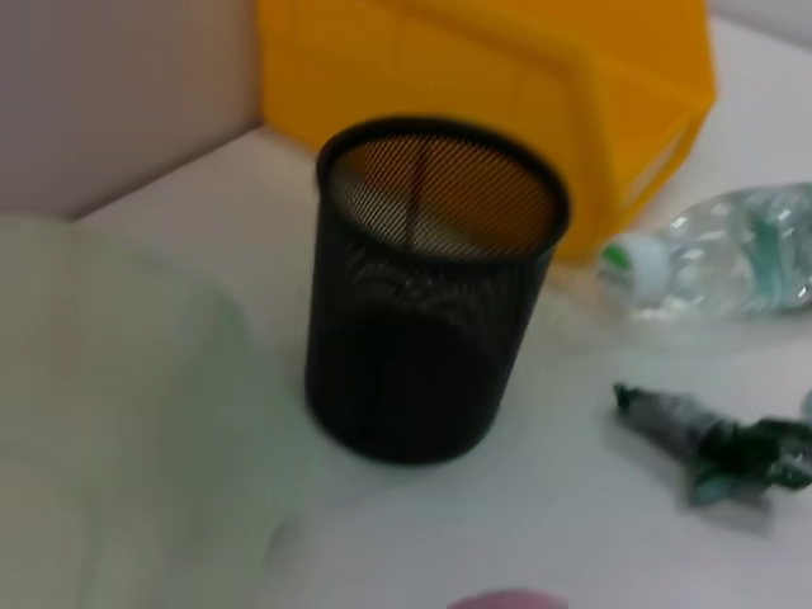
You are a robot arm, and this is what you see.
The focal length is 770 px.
Between the bin seen at (508,76) and the pen holder seen at (419,316), the distance is 151 millimetres.
The pen holder seen at (419,316) measures 73 millimetres across.
Tip to tip, the pen holder seen at (419,316) measures about 125 millimetres.
